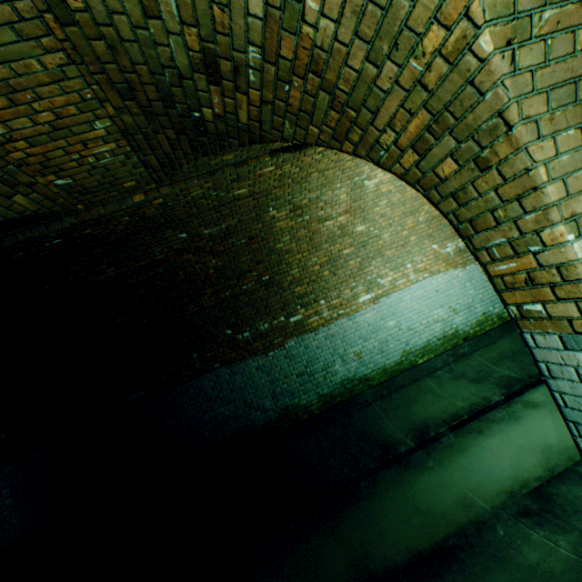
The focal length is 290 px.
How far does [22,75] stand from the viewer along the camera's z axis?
5.75ft

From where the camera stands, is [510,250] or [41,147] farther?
[41,147]

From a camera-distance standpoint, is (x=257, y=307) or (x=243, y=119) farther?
(x=257, y=307)

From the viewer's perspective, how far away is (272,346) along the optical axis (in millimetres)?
6020

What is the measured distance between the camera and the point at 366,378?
20.5ft

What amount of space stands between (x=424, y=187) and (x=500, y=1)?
885 millimetres

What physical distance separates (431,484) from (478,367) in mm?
3066

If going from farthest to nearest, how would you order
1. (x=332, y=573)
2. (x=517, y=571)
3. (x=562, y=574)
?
(x=332, y=573)
(x=517, y=571)
(x=562, y=574)

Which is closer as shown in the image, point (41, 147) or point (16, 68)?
point (16, 68)

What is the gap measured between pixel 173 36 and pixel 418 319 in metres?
6.38

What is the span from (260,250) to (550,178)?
4.65 metres

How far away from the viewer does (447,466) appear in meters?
4.14

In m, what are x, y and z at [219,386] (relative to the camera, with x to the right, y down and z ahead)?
(-1.42, 1.90, 5.81)

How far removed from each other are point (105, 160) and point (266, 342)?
420cm

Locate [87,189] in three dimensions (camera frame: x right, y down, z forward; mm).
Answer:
(-2084, -1040, 2984)

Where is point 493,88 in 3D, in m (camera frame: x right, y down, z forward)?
(0.84, -0.84, 1.20)

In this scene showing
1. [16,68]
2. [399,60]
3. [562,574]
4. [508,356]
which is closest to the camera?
[399,60]

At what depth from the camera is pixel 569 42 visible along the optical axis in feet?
3.92

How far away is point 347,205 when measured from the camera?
18.8 feet

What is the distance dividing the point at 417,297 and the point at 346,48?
5901mm

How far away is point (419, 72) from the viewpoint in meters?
1.36

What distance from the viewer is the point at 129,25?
1624mm

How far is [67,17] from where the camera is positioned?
1.55m
